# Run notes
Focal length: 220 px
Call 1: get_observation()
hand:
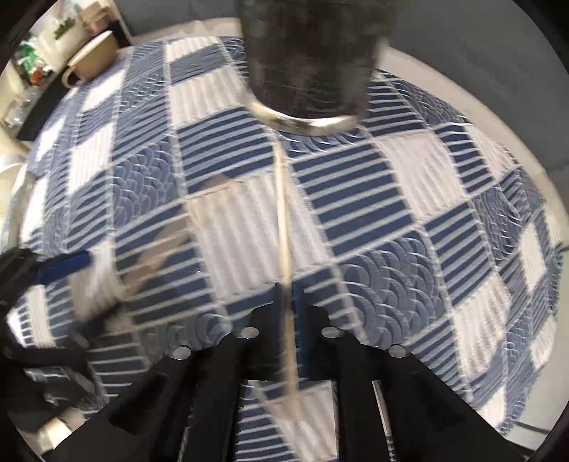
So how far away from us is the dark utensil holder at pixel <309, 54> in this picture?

9.2 centimeters.

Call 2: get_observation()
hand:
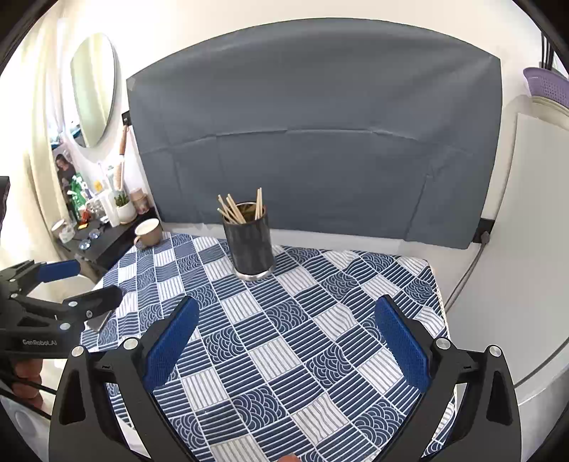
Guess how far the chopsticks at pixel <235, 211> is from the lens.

51.6 centimeters.

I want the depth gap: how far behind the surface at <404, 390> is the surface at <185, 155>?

34.8 centimeters.

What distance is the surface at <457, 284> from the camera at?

60.7 centimeters.

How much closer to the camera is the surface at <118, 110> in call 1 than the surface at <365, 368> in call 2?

15.4 centimeters.

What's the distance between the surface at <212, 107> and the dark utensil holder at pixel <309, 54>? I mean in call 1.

10.6 centimeters.

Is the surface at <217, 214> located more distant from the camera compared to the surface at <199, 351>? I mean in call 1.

Yes.

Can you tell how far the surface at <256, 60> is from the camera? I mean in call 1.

11.0 centimeters.

